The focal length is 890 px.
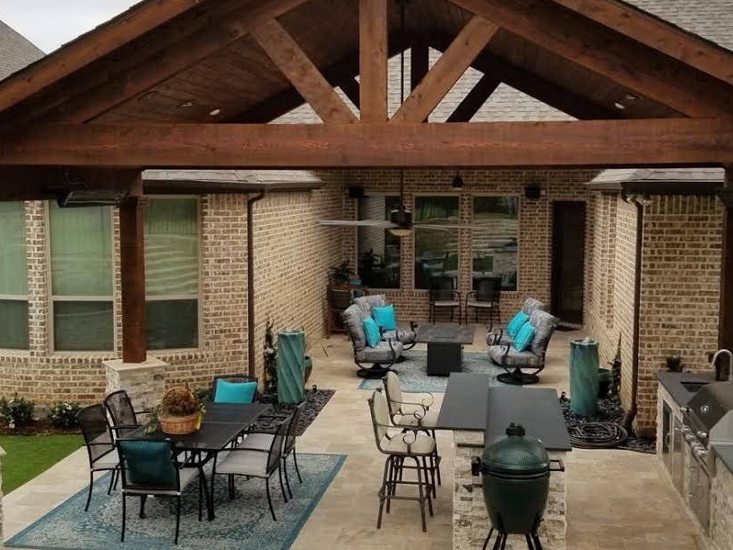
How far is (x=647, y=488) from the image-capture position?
28.0 feet

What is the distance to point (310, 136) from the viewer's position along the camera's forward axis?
601 cm

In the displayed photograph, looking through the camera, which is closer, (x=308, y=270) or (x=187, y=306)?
(x=187, y=306)

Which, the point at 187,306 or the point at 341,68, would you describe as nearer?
the point at 341,68

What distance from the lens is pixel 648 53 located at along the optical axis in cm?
583

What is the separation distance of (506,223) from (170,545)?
12.4 m

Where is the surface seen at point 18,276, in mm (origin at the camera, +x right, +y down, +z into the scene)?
(-4402, 18, 11328)

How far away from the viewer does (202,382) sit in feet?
39.1

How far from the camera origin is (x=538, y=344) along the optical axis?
13317 mm

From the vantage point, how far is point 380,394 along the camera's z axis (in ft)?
27.1

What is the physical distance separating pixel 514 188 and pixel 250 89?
10.4 meters

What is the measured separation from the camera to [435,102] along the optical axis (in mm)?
5679

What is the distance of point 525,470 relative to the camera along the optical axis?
20.5 ft

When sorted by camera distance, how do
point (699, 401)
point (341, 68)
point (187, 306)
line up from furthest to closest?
point (187, 306) → point (341, 68) → point (699, 401)

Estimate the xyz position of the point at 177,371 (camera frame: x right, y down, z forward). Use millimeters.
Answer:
(-2484, 1271, 11742)

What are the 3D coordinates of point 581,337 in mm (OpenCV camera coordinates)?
(4152, 1204, 17038)

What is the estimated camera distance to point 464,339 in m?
13.8

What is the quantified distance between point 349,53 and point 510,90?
7.81 metres

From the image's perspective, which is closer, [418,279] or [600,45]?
[600,45]

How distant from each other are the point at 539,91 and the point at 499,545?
4818 mm

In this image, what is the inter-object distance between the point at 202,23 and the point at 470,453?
3758mm

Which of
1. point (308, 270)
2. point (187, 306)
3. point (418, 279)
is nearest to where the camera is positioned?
point (187, 306)

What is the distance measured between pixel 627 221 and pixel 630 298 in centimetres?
104
